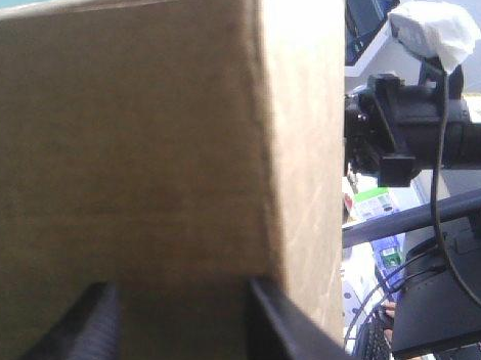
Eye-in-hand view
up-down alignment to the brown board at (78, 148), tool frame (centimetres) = up 4
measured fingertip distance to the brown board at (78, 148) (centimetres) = 5
